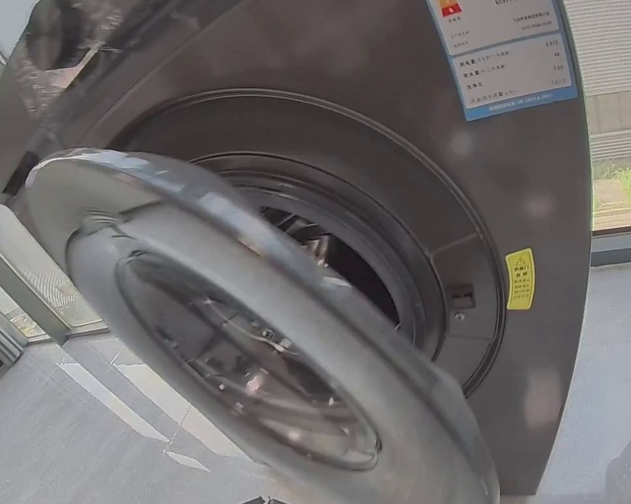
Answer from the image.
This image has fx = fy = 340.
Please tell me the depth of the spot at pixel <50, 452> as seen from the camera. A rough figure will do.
1.01 meters
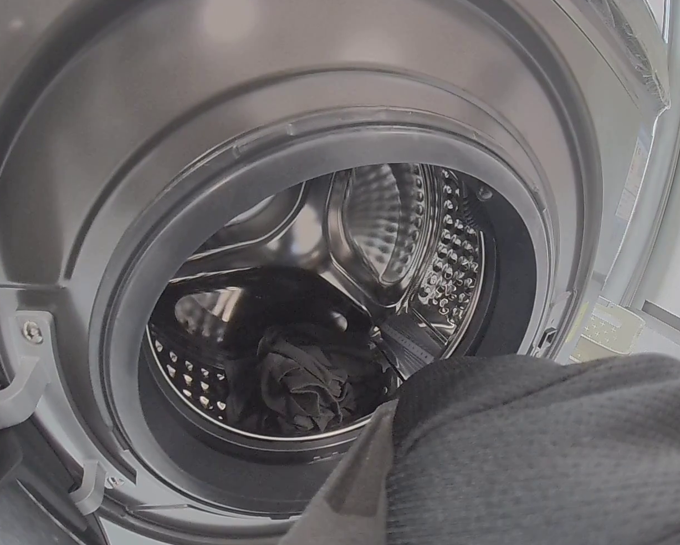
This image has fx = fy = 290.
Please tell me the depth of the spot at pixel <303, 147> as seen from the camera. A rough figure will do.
0.10 meters
